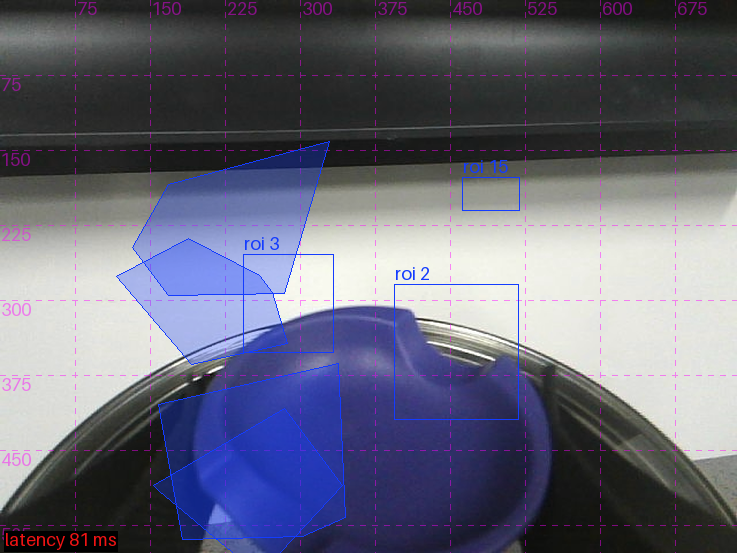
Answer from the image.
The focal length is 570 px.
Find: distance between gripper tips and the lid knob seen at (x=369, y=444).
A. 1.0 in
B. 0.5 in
B
